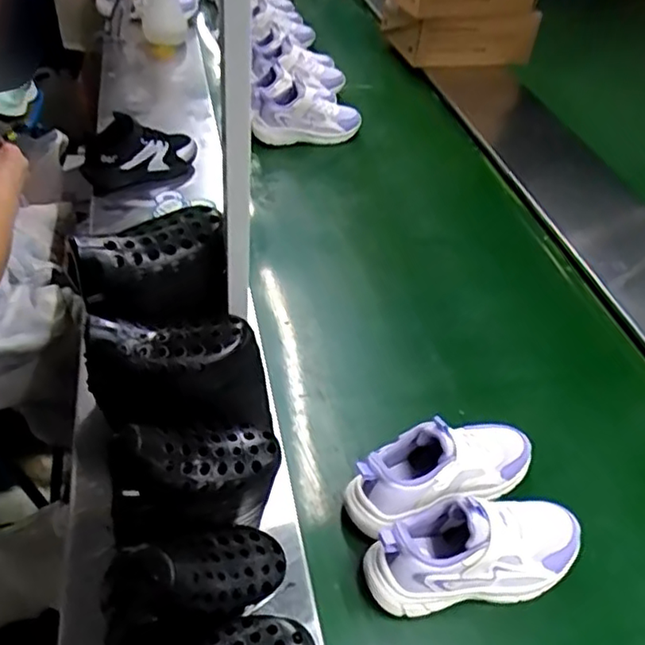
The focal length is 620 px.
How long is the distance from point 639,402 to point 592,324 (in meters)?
0.141

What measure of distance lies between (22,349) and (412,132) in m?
0.964

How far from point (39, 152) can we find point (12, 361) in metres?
0.690

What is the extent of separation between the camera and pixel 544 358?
901 millimetres

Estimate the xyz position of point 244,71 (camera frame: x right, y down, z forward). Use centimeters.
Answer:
(-5.7, -18.1, 45.1)

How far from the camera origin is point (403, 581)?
23.96 inches

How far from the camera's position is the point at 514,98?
1647mm

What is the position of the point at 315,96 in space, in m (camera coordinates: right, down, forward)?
(-0.014, -0.458, 1.264)

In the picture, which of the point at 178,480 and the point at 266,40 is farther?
the point at 266,40

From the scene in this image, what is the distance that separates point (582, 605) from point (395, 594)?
0.211 metres

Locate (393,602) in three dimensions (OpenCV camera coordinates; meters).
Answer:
(0.071, 0.279, 0.622)

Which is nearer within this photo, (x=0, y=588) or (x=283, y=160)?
(x=0, y=588)

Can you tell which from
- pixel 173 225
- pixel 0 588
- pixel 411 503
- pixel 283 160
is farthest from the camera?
pixel 283 160

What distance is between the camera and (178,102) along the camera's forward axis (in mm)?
1618

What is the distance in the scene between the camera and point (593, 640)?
64.3cm

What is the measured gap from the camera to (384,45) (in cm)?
170.8

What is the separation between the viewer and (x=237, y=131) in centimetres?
47.6

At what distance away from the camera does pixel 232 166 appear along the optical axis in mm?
501

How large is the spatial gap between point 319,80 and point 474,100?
48.1 cm

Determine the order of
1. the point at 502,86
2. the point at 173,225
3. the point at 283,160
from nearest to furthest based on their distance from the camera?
the point at 173,225 → the point at 283,160 → the point at 502,86

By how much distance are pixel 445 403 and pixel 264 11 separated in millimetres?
1194

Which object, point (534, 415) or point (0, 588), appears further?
point (0, 588)

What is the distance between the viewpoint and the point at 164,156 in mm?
1110
